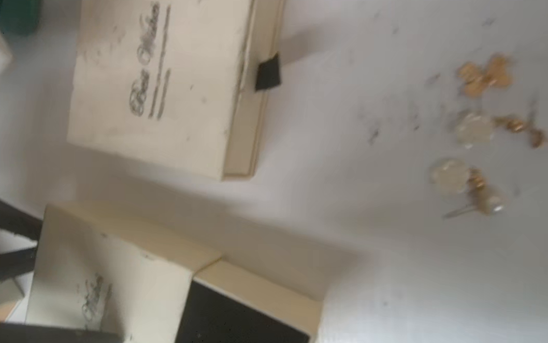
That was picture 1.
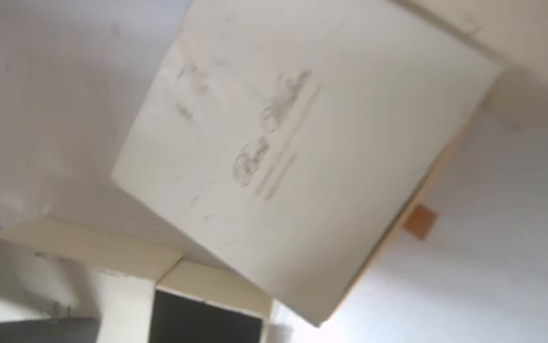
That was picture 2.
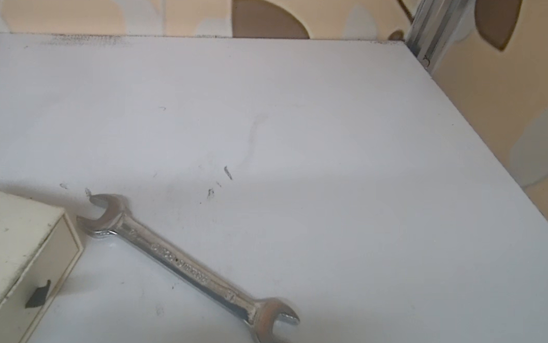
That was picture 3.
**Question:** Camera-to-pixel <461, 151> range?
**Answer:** Approximately 333 millimetres.

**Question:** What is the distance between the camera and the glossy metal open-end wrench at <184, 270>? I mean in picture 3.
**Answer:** Approximately 188 millimetres.

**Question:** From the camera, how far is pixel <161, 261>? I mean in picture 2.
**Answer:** Approximately 137 millimetres.

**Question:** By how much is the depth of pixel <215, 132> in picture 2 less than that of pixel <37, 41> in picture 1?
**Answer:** 65 millimetres.

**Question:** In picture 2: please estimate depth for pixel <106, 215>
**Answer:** Approximately 149 millimetres.

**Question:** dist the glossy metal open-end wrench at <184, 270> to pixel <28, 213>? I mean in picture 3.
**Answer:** Approximately 85 millimetres.

